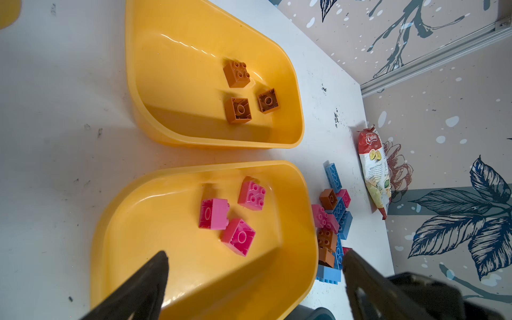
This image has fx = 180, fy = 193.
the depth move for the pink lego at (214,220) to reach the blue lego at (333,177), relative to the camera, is farther
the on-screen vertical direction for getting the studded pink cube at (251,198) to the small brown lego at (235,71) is up
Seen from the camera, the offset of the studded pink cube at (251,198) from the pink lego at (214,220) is 40 mm right, 11 mm up and 56 mm forward.
